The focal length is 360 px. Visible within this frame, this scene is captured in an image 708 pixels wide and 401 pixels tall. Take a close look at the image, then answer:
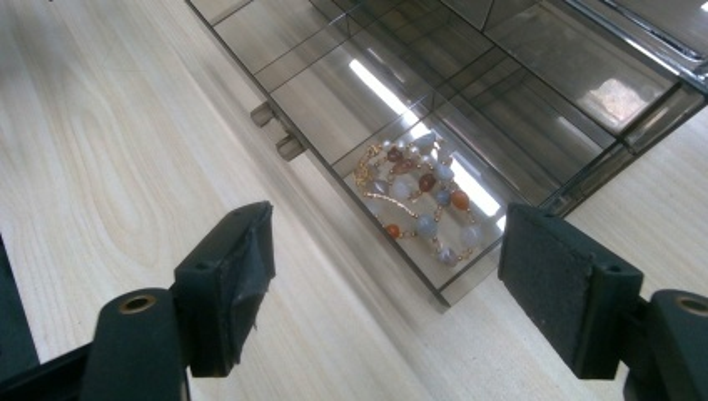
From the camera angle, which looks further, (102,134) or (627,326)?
(102,134)

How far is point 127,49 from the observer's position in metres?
0.263

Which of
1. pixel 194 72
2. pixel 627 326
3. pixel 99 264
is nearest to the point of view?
pixel 627 326

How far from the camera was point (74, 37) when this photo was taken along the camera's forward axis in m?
0.270

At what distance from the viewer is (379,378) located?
0.544 feet

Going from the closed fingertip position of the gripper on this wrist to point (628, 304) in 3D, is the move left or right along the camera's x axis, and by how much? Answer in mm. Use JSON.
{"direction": "right", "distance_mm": 42}

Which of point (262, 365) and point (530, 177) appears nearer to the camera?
point (262, 365)

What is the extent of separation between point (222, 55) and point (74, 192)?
0.427 feet

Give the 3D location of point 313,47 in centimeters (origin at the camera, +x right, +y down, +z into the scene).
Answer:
(-2.9, -10.9, 25.9)

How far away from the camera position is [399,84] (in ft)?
0.795

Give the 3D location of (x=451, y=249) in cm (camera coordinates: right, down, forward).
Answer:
(4.3, 2.1, 15.7)

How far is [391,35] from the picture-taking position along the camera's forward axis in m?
0.262

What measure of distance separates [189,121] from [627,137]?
230 mm

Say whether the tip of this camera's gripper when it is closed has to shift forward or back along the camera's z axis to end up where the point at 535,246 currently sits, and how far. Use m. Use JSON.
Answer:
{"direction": "back", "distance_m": 0.028}

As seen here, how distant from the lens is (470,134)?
223 mm

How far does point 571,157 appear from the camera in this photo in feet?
0.702

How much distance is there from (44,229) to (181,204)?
7.6cm

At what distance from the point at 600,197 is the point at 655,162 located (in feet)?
0.150

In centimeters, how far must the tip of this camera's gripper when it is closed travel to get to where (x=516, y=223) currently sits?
3.9

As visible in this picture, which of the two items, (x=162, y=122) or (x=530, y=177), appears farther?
(x=162, y=122)

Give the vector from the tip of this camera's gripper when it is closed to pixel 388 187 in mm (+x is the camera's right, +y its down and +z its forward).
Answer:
(7, -12, 55)

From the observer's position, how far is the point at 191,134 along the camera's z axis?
0.228 m

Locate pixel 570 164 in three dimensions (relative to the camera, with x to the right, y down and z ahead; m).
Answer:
(0.128, -0.021, 0.212)

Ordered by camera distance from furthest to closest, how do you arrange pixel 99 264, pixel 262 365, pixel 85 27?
pixel 85 27, pixel 99 264, pixel 262 365

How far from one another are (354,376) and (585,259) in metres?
0.127

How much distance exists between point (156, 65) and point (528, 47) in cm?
23.9

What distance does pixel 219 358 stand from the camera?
6.9 centimetres
